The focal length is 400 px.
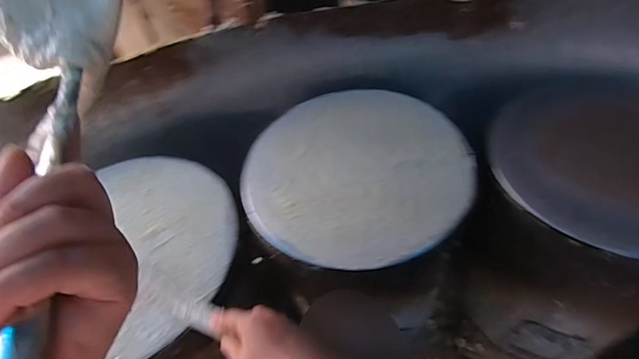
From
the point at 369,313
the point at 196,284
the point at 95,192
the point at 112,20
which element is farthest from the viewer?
the point at 369,313

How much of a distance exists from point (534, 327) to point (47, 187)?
2.853ft

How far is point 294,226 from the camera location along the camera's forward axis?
614mm

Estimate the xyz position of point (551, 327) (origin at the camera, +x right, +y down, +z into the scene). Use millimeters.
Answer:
(442, 281, 749)

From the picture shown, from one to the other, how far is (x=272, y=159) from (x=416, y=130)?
0.253 m

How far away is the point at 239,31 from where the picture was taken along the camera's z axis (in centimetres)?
76.5

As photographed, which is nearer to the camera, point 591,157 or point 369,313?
point 591,157

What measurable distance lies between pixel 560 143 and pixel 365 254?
0.418 m

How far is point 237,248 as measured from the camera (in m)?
0.613

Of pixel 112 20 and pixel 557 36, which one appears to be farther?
pixel 557 36

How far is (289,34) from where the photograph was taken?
801 millimetres

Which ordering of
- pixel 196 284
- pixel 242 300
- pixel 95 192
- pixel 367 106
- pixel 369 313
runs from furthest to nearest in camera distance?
pixel 369 313
pixel 367 106
pixel 242 300
pixel 196 284
pixel 95 192

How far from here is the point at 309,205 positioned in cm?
63.2

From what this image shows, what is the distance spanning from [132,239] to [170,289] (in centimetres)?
12.3

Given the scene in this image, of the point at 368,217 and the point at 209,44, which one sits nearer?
the point at 368,217

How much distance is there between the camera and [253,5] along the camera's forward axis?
0.904m

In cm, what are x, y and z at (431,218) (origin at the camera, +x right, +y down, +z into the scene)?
(16.6, 5.8, 58.5)

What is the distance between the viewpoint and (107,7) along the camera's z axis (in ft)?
0.920

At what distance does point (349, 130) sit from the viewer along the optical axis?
2.282 ft

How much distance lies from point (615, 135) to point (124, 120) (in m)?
0.926

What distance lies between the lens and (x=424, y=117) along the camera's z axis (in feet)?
2.289

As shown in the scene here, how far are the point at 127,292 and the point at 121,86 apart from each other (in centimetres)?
73.0

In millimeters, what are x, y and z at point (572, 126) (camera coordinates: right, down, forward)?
(441, -93, 686)
